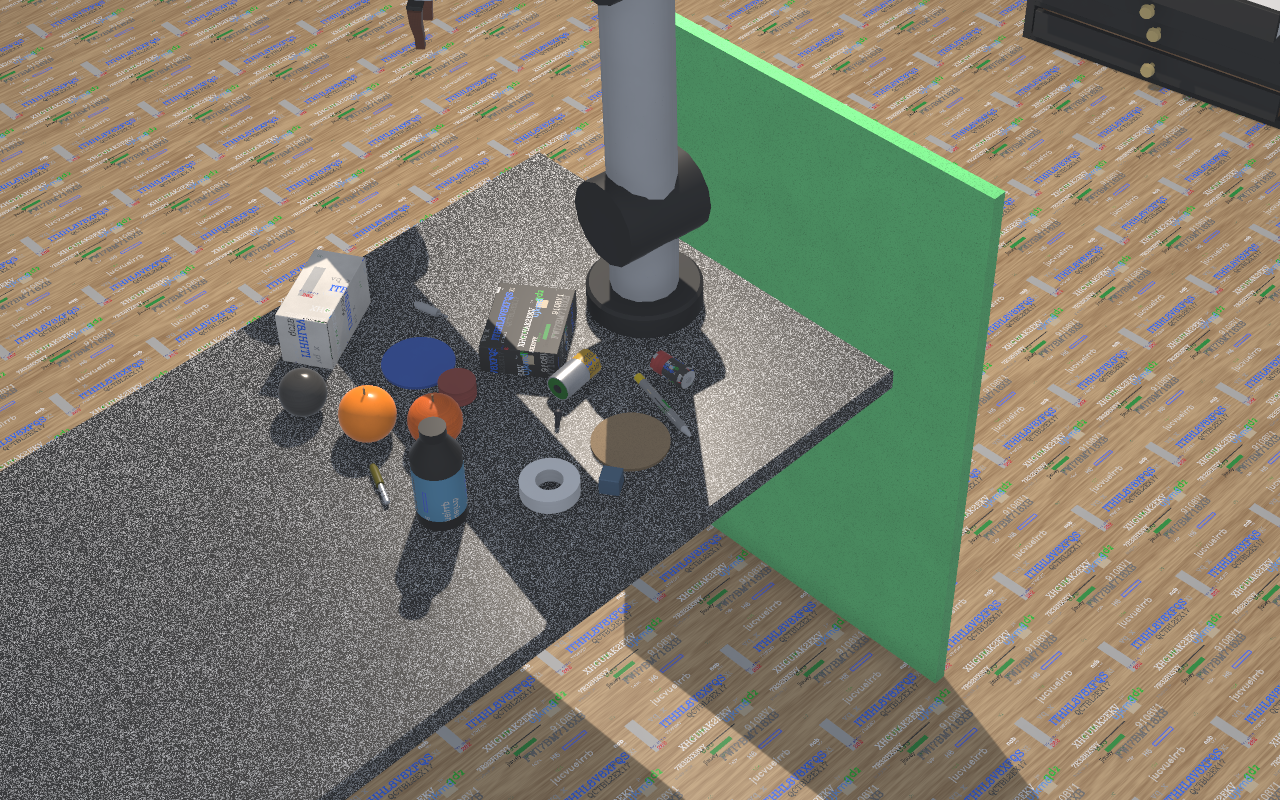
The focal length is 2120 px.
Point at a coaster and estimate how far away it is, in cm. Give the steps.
Pixel: (417, 362)
Edges: (381, 363), (455, 363)
Size in the image = 455 − 381 = 74 px
Physical size ≈ 8.8 cm
Distance from the camera = focal length × physical size ÷ size in the image = 2120 × 8.8 ÷ 74 = 252.1 cm
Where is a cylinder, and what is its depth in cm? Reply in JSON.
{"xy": [458, 385], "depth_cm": 247.2}
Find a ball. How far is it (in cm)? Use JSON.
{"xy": [302, 392], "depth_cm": 242.9}
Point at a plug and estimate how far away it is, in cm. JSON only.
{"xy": [379, 482], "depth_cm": 237.6}
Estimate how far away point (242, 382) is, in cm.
251.3
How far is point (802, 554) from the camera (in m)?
3.152
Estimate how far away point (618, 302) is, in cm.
255.2
